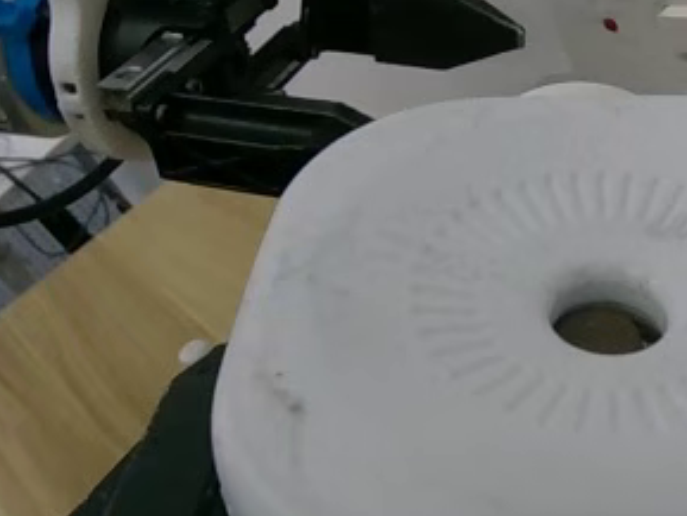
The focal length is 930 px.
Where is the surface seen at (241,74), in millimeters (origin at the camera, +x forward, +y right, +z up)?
(274, -29, 52)

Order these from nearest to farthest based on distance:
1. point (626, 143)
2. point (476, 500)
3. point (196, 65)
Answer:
point (476, 500) < point (626, 143) < point (196, 65)

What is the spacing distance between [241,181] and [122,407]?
0.332 metres

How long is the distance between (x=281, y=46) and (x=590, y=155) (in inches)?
8.96

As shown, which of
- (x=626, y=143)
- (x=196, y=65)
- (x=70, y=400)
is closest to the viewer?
(x=626, y=143)

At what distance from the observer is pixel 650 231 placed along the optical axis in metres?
0.073

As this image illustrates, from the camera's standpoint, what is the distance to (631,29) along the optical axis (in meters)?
0.257

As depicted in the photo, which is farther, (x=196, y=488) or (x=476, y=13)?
(x=476, y=13)

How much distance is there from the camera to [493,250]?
0.241ft

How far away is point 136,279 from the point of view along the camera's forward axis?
64.6cm

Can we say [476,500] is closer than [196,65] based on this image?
Yes

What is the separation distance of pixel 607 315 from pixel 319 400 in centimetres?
2.5

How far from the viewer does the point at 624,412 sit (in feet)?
0.198

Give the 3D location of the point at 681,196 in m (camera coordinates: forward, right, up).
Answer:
(0.075, 0.028, 0.005)

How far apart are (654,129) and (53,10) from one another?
0.214m

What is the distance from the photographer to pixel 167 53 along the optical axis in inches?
10.15

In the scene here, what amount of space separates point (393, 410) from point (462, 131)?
0.102ft

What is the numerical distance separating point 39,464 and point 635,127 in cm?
52.9

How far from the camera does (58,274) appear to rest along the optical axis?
69.7cm

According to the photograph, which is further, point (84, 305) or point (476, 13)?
point (84, 305)

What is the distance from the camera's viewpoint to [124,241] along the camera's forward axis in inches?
27.11

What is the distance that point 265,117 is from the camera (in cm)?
24.4

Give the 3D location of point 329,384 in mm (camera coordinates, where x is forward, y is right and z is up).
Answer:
(64, -1, -9)
